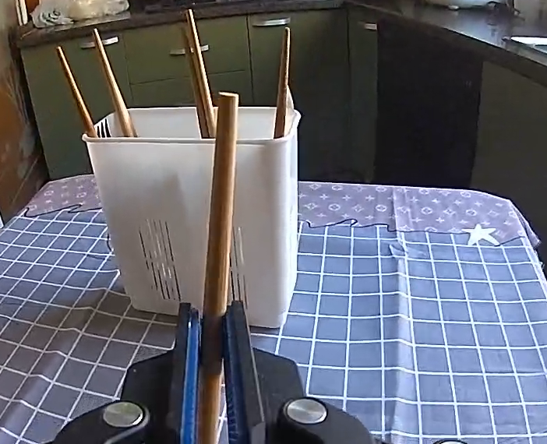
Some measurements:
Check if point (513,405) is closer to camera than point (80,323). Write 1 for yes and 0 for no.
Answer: 1
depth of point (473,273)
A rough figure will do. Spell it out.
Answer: sixteen inches
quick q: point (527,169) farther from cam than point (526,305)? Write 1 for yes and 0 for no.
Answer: 1
